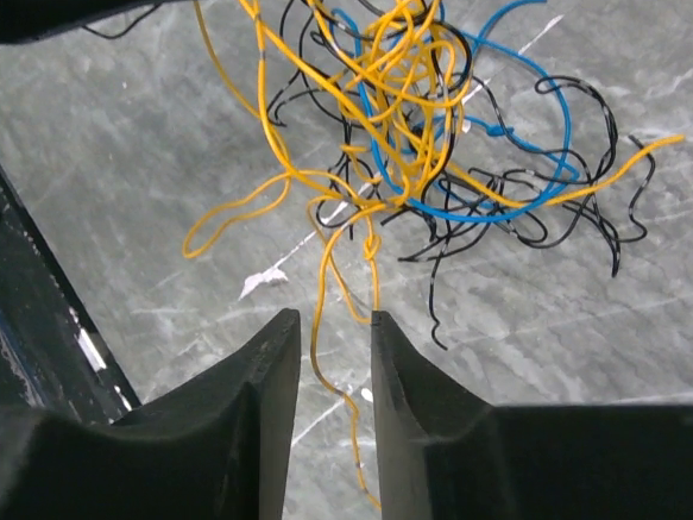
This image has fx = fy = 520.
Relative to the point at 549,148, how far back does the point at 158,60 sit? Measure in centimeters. by 7.6 cm
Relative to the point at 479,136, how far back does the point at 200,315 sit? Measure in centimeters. by 6.6 cm
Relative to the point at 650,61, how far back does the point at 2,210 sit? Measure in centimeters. by 14.7 cm
